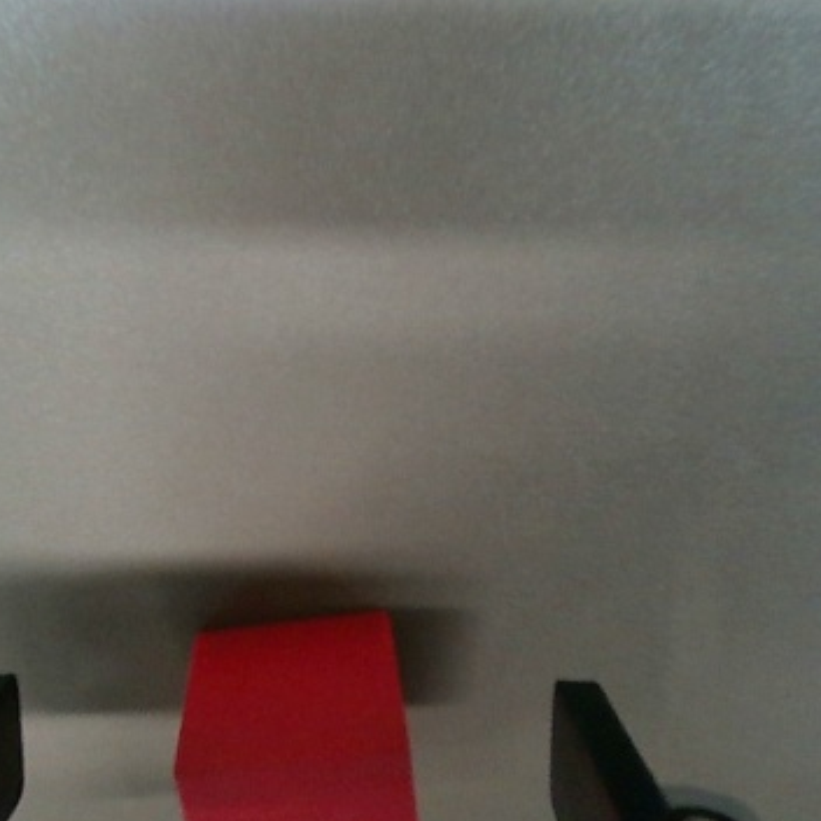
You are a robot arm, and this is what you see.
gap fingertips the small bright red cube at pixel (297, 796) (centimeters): 2.8
